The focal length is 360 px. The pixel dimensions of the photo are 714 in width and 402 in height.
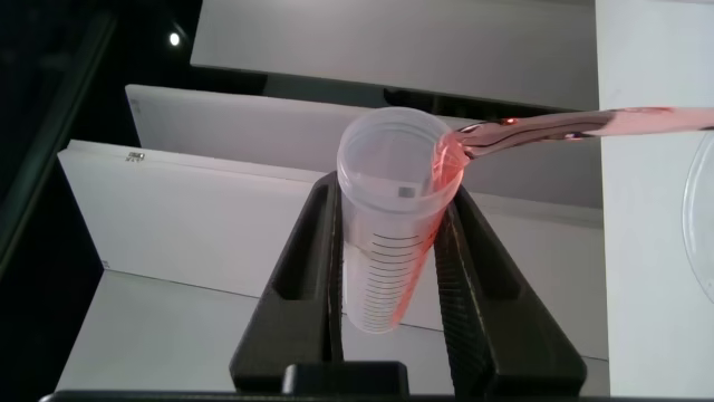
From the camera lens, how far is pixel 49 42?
7.116ft

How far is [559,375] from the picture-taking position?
0.205ft

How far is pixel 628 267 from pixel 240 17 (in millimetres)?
1600

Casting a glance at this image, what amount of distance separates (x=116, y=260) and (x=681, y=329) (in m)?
1.30

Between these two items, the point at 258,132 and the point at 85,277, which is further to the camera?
the point at 85,277

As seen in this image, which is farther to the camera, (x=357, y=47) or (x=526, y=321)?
(x=357, y=47)

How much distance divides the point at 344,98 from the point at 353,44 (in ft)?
0.70

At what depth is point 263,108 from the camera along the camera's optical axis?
1.06 metres

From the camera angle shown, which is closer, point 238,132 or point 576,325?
point 576,325

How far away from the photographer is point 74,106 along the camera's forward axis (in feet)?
7.26

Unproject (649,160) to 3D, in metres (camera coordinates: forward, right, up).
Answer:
(0.284, 0.238, 0.031)

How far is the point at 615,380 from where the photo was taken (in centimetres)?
28.8

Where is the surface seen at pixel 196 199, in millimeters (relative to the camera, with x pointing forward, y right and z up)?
(926, -395, 1)

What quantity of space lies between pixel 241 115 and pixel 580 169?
0.98 metres

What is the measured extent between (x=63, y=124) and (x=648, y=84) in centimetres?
282.3

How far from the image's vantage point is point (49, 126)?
2.24 m

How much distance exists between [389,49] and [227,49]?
0.67 meters

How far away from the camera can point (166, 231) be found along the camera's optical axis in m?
1.01

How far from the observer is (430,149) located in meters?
0.11

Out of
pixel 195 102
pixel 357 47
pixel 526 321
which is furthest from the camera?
pixel 357 47

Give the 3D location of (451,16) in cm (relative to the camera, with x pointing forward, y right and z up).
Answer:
(142.5, 40.1, 72.9)

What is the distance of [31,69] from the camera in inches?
84.41

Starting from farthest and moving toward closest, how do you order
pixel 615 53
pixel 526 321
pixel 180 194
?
pixel 180 194 > pixel 615 53 > pixel 526 321
